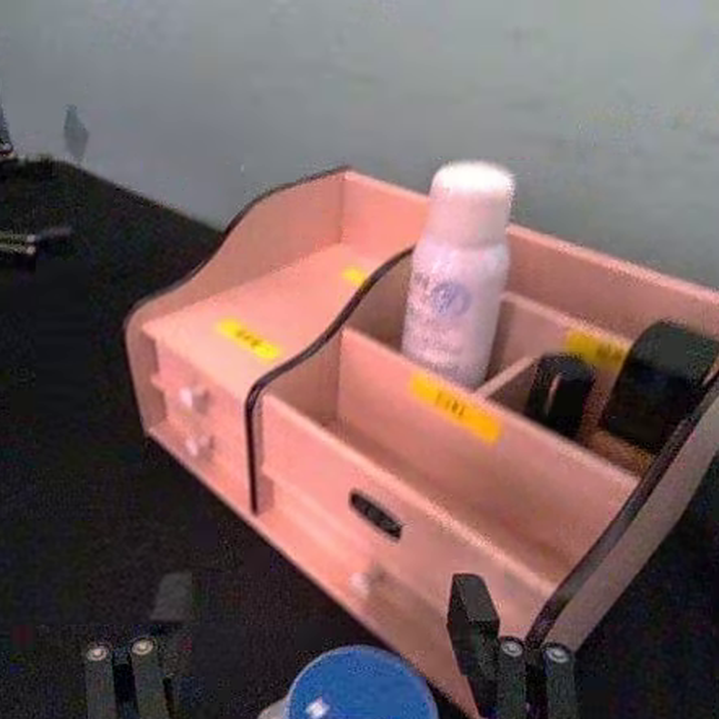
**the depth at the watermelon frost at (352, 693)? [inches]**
9.1 in

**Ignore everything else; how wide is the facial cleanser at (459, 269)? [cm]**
4.3 cm

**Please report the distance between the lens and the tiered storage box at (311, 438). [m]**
0.299 m

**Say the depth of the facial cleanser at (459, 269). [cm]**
28.3 cm

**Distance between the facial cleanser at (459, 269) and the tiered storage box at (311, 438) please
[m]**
0.101 m

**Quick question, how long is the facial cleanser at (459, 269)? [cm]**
9.9 cm

